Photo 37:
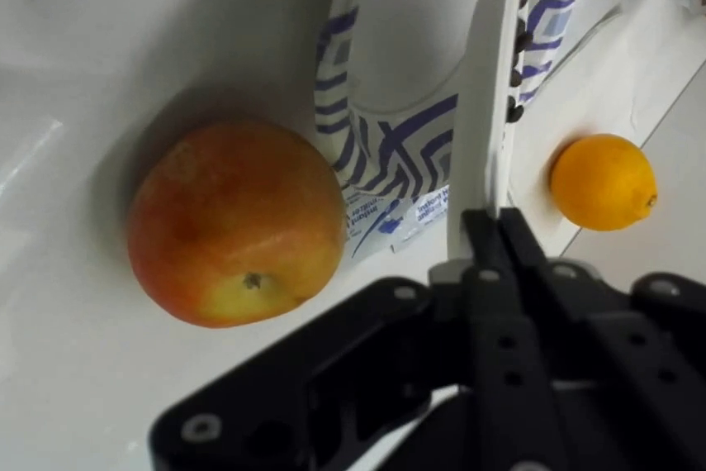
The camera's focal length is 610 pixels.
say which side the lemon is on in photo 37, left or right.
right
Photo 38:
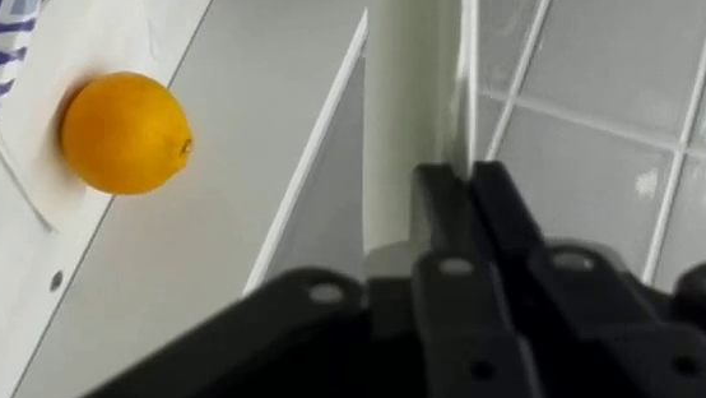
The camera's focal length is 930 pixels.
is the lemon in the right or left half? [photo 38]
left
